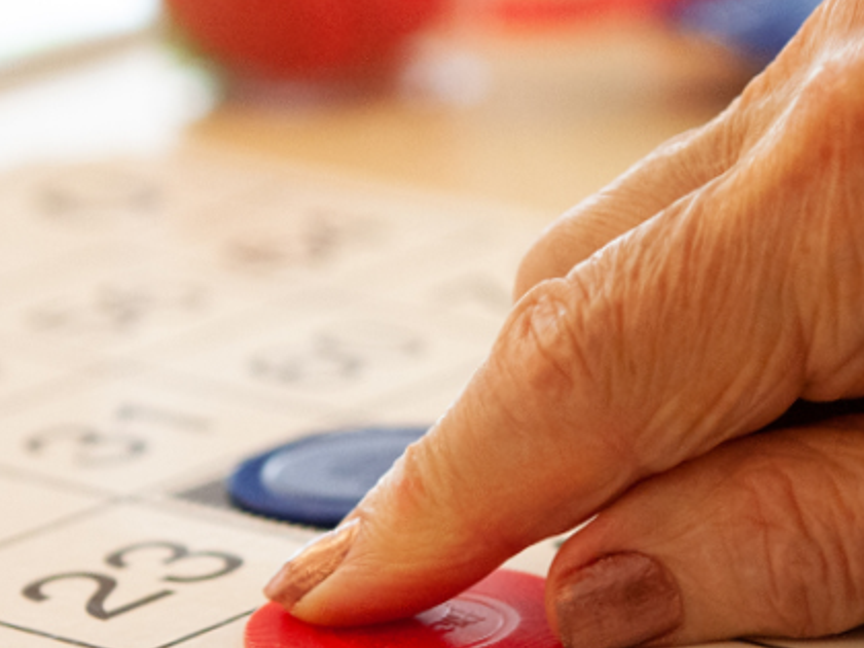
### How far does the blue bingo chip at column 319, row 474 sit from the round plastic chip at column 416, row 644?
6.4cm

### Which is closer to where the photo was taken from, the round plastic chip at column 416, row 644 or the blue bingo chip at column 319, row 474?
The round plastic chip

